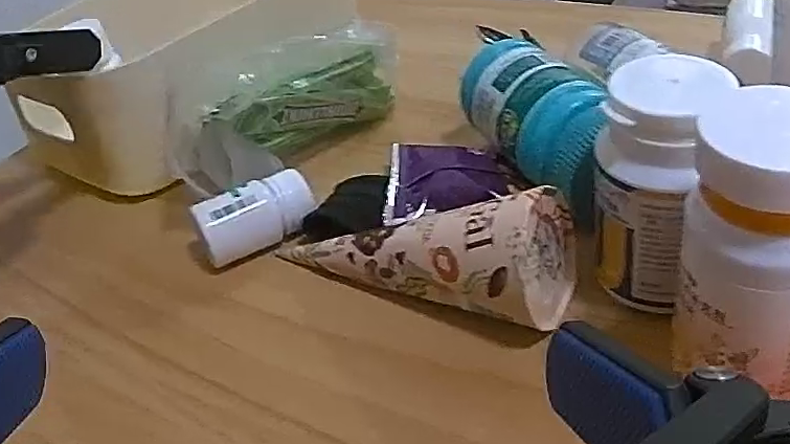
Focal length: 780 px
To be at the cone-shaped packet, must the green bag at pixel (306,94) go farther from the camera or closer to it? -> closer
Which horizontal direction does the green bag at pixel (306,94) take toward the teal bottle at pixel (536,105) in this image, right or left? -> right
To reach the cone-shaped packet, does the green bag at pixel (306,94) need to go left or right, judging by the image? -> right
Which horizontal direction in the frame leads the small bottle at pixel (253,215) to the cone-shaped packet? -> right
is the small bottle at pixel (253,215) more than 46 mm across -> No.
In this photo, would you say the cone-shaped packet is down or up from the teal bottle at pixel (536,105)? -> down
Which vertical direction in the frame gets the small bottle at pixel (253,215) over to the green bag at pixel (306,94)? -> up
